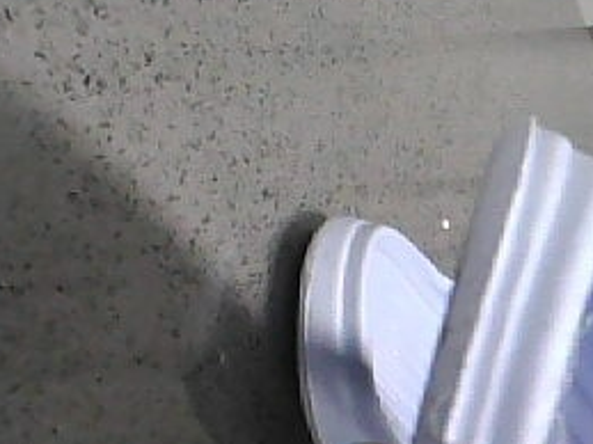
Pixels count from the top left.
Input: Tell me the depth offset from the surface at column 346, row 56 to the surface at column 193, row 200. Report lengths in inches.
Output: -3.9
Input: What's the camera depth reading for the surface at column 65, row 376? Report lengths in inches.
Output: 10.0
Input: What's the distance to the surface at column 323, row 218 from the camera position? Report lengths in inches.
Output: 14.8
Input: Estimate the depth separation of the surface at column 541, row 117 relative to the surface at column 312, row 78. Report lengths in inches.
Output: 10.9
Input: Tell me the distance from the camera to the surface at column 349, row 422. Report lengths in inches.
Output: 12.7
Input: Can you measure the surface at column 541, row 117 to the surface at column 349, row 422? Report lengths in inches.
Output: 14.8
